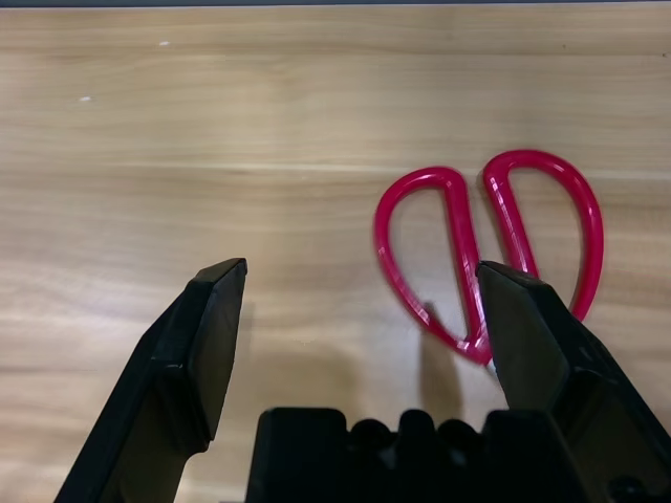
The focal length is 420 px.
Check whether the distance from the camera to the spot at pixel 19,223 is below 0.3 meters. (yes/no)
yes

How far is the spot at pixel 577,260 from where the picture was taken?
0.170 meters

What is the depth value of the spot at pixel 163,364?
0.077 meters

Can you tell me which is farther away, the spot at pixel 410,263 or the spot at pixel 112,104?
the spot at pixel 112,104

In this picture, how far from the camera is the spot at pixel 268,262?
0.185 meters

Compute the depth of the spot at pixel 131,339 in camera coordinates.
0.180 meters

